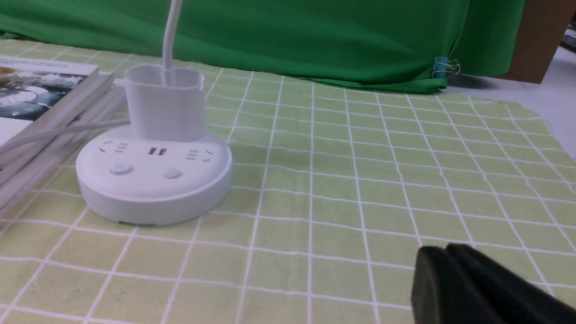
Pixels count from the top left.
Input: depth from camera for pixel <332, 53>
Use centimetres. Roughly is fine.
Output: 65 centimeters
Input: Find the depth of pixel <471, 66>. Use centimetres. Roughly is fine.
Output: 69 centimeters
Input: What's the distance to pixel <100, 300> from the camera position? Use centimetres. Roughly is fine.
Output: 28 centimeters
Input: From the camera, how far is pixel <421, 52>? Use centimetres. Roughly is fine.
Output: 65 centimeters
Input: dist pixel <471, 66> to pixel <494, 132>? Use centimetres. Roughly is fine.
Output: 17 centimeters
